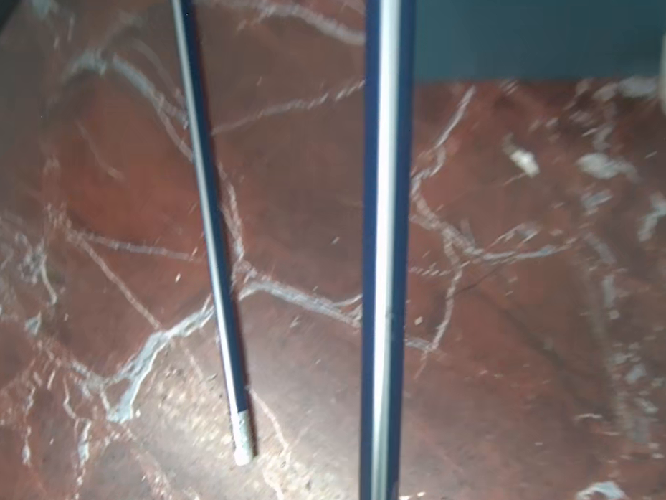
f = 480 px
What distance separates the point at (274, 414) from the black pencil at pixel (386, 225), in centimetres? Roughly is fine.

Around 14 centimetres, point to point.

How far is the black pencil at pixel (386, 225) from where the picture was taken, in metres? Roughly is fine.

I'd estimate 0.07 metres.

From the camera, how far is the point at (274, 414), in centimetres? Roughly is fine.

19 centimetres or so.

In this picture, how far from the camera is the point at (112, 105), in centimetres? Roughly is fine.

22 centimetres.

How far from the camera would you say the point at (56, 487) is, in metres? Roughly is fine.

That's 0.21 metres.

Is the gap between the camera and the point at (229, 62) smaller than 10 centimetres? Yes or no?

No

